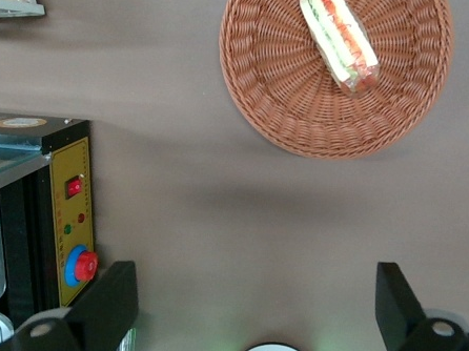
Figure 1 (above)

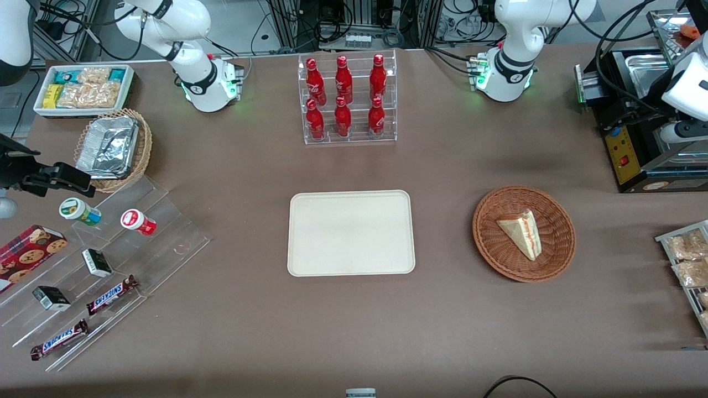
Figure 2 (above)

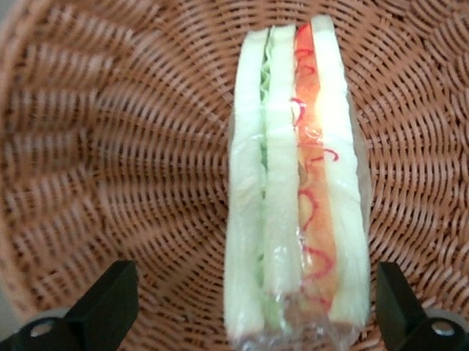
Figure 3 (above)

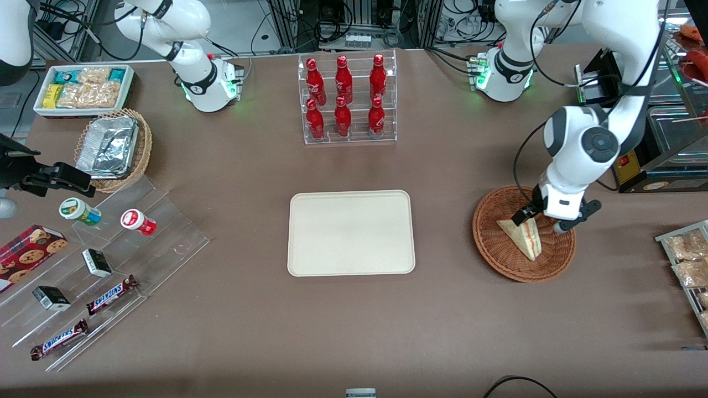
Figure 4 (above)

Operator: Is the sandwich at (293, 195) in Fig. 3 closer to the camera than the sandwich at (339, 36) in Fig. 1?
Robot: Yes
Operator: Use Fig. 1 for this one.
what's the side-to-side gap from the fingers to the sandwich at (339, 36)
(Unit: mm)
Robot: 71mm to the right
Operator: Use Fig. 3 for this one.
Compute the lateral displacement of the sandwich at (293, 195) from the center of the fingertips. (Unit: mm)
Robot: 13mm to the right
